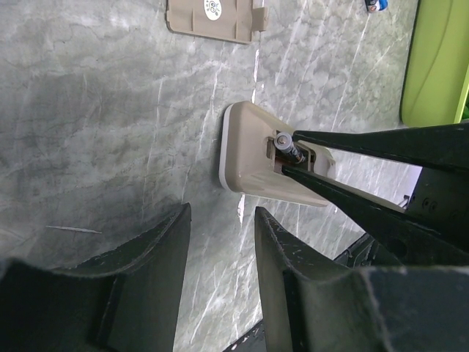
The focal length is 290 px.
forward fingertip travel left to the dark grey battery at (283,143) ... 3.6 centimetres.
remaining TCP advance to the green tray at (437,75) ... 27.5 centimetres.
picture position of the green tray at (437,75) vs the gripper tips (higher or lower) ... Higher.
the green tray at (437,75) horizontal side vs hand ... Right.
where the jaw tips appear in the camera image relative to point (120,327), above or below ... Above.
